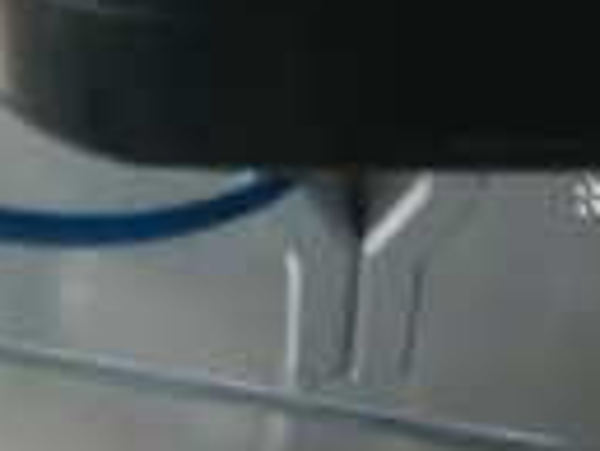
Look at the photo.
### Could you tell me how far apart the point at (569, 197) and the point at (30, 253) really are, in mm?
about 82 mm

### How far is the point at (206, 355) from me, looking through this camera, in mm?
about 179 mm

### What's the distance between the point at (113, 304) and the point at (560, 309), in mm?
about 61 mm

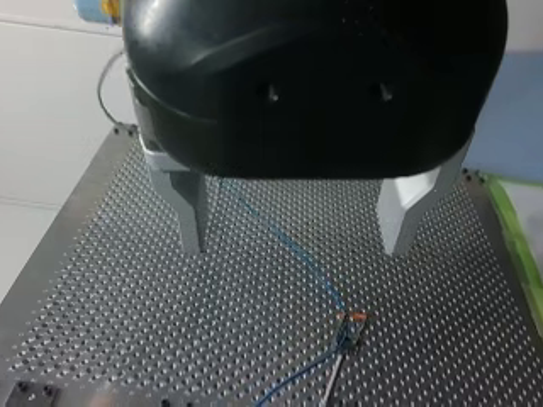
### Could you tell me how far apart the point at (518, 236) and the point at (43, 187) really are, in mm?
about 1544 mm

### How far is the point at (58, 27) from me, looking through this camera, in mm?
about 1497 mm

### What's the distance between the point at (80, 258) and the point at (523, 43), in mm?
about 1451 mm

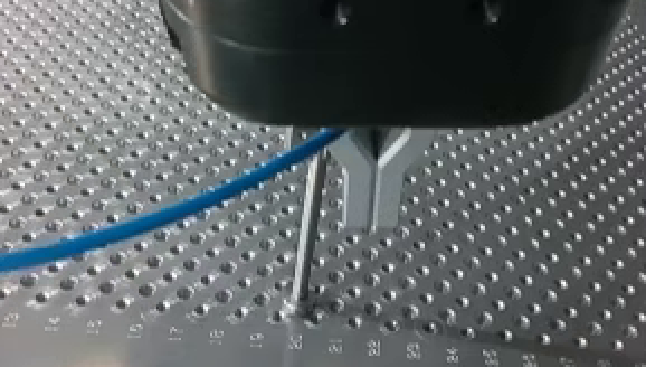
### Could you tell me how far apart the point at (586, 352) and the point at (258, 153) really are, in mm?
about 230 mm

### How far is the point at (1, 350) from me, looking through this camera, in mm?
about 320 mm

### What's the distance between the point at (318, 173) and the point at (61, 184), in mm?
about 190 mm

